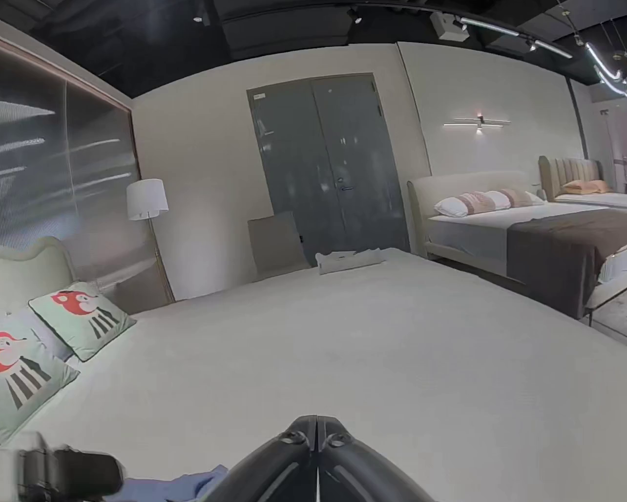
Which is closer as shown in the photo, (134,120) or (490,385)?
(490,385)

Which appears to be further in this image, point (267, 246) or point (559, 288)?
point (267, 246)

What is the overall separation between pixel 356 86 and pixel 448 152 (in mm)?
1330

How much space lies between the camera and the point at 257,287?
1.294m

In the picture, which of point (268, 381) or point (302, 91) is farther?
point (302, 91)

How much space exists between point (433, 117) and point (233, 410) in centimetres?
358.7

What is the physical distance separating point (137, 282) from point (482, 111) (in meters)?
4.465

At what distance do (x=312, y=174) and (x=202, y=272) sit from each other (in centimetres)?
160.7

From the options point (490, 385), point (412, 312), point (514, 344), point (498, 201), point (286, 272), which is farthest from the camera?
point (498, 201)

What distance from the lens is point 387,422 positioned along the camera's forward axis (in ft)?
1.034

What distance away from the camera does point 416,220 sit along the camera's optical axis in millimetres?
3020

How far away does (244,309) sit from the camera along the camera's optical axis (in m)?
1.006

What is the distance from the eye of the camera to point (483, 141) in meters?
3.051

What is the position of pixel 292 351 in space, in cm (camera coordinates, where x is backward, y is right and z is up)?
(-59.2, -4.9, -22.3)

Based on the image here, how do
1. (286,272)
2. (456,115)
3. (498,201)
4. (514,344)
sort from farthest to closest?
1. (456,115)
2. (498,201)
3. (286,272)
4. (514,344)

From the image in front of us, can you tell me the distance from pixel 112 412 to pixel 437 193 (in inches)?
126.08

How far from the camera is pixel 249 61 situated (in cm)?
273.5

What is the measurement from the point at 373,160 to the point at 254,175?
1.320 m

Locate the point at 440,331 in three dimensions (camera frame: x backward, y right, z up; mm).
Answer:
(-522, 267, -162)

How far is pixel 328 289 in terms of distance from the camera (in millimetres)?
1009

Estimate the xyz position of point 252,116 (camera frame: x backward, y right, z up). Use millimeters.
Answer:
(-2832, -670, 1495)

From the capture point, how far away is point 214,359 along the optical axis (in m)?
0.629

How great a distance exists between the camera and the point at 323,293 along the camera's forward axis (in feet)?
3.212
